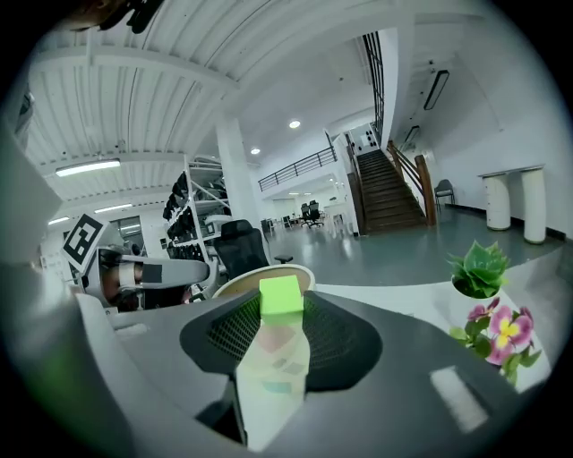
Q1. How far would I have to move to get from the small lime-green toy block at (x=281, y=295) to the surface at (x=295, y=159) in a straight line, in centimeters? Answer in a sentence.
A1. The 3D distance between the small lime-green toy block at (x=281, y=295) and the surface at (x=295, y=159) comes to 665.4 centimeters.

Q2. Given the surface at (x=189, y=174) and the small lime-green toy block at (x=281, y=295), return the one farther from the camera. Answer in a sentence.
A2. Comparing the surface at (x=189, y=174) with the small lime-green toy block at (x=281, y=295), the object at greater depth is the surface at (x=189, y=174).

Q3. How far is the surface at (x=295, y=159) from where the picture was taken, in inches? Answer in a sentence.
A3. The surface at (x=295, y=159) appears at a camera distance of 234.4 inches.

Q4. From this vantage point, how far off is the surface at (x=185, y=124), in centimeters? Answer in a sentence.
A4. From the lens, the surface at (x=185, y=124) is about 156.8 centimeters away.

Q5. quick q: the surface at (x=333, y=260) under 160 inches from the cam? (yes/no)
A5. yes

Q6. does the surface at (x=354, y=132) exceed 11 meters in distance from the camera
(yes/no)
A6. no

